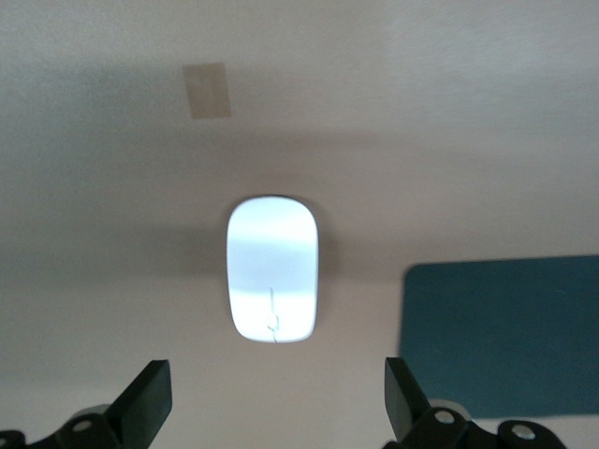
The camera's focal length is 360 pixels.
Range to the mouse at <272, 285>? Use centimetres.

24.8 cm

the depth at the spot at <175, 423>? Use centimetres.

32.3 cm

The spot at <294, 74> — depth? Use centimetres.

20.9 cm

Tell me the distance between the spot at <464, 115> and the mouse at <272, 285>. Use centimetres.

16.3 cm

